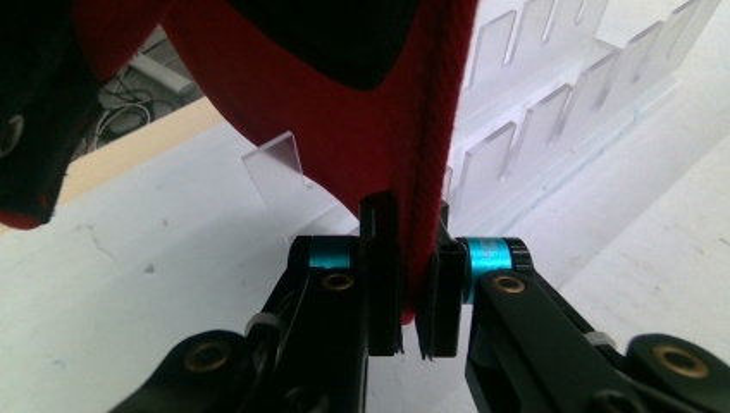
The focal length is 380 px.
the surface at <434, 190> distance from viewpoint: 2.8 inches.
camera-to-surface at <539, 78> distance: 11.1 inches.
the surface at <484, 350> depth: 2.8 inches.
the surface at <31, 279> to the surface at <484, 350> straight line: 10.5 inches.
